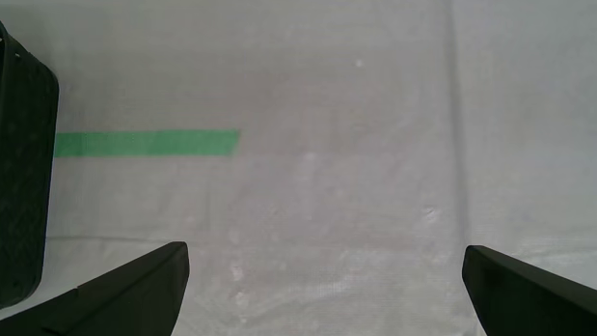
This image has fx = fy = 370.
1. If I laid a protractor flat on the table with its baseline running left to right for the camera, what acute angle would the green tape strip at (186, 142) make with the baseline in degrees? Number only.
1
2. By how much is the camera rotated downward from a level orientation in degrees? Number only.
79
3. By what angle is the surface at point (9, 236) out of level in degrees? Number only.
86
